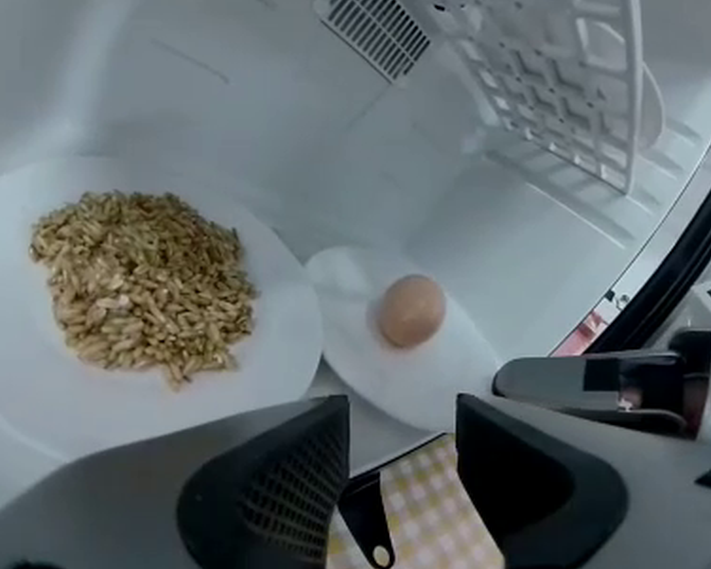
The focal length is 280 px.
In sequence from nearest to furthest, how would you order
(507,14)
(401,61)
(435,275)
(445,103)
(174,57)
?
(507,14), (174,57), (401,61), (445,103), (435,275)

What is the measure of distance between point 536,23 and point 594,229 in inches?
6.98

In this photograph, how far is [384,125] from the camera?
0.751ft

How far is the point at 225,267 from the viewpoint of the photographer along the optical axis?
4.79 inches

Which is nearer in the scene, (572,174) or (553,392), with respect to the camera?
(553,392)

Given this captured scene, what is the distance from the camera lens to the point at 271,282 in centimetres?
14.1

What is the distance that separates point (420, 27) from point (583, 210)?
0.215 metres

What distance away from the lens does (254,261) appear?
0.144 m

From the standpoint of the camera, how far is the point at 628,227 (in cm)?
17.1

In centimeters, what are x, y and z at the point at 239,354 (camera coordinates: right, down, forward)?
(-4.3, 2.6, 10.3)

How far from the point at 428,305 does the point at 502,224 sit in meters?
0.161

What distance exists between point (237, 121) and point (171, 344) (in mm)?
166

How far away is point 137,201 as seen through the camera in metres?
0.111

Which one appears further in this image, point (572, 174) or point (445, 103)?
point (445, 103)

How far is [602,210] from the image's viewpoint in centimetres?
18.8

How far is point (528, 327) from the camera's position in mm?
231

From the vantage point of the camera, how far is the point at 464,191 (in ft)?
0.956

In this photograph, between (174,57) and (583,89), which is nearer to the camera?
(583,89)

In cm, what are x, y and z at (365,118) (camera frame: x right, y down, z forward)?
(0.6, -14.0, 21.8)

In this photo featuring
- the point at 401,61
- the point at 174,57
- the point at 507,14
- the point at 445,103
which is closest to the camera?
the point at 507,14

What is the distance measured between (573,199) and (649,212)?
0.069 m

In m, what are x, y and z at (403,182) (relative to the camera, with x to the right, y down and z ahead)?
(0.048, -0.105, 0.278)

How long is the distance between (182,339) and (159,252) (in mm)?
36
